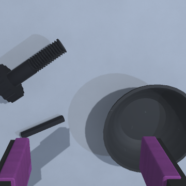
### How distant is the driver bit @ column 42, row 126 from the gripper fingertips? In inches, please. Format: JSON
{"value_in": 5}

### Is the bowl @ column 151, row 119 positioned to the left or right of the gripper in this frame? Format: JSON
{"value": "right"}

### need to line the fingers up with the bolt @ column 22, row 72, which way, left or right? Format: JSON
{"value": "left"}

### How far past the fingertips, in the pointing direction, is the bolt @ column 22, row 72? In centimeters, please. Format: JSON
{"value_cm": 8}

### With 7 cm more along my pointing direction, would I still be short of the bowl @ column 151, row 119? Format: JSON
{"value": true}

